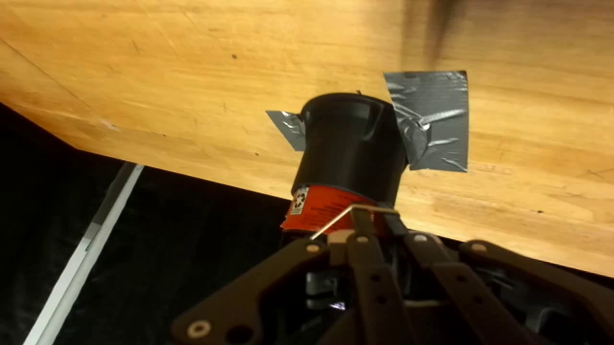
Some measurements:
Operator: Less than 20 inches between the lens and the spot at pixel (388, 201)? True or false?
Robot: True
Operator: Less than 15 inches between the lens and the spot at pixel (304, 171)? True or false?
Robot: True
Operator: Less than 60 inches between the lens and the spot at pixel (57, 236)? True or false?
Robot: True
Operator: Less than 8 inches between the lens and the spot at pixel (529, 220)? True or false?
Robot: False
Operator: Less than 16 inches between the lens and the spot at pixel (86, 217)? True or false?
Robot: False
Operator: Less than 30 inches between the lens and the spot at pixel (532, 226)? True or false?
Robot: True
